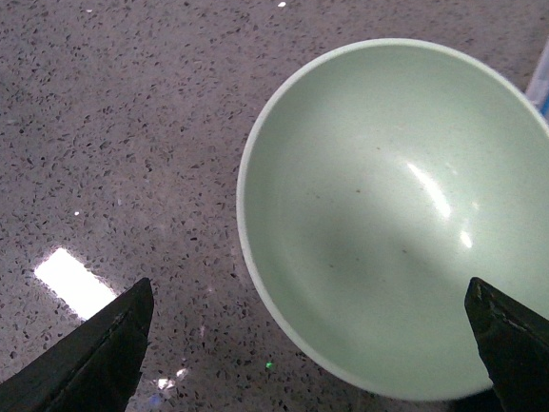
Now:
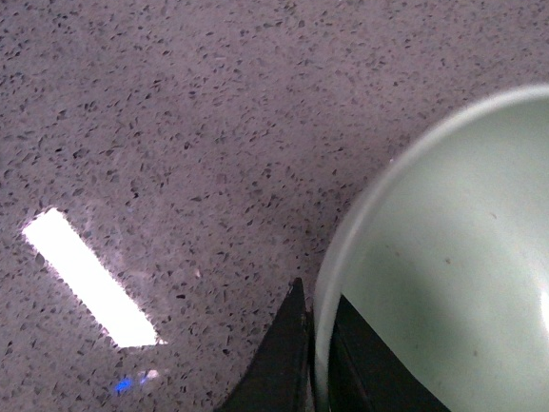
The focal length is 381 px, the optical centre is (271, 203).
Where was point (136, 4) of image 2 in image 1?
[129, 31]
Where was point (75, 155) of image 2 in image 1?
[101, 146]
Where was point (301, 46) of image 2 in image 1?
[257, 44]
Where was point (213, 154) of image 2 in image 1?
[203, 132]
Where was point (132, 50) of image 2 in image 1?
[132, 65]
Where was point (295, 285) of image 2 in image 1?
on the gripper
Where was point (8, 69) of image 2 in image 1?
[43, 92]
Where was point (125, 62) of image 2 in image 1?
[127, 74]
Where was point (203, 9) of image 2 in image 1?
[179, 27]
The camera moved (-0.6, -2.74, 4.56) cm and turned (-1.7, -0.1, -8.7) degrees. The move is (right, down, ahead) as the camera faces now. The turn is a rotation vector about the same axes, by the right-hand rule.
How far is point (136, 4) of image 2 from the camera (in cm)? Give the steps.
Match in image 1: (129, 31)
Lens distortion: small
With the camera's turn undone = (129, 31) rotated by (1.7, 0.1, 8.7) degrees = (157, -3)
Shift in x = 157 - 136 = 21 px
Pixels from centre = 157 - 271 = -114 px
Depth = (focal length · move right - pixels from centre · move ahead) / shift = (381 · (-0.6) - (-114) · 4.56) / 21 = (-228.6 - (-519.84)) / 21 = 291.24 / 21 = 13.9 cm
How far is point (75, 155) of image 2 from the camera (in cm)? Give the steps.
Match in image 1: (101, 146)
Lens distortion: small
With the camera's turn undone = (101, 146) rotated by (1.7, 0.1, 8.7) degrees = (112, 109)
Shift in y = 109 - 155 = -46 px
Pixels from centre = 109 - 203 = -94 px
Depth = (focal length · move down - pixels from centre · move ahead) / shift = (381 · (-2.74) - (-94) · 4.56) / (-46) = (-1043.94 - (-428.64)) / (-46) = -615.3 / (-46) = 13.4 cm
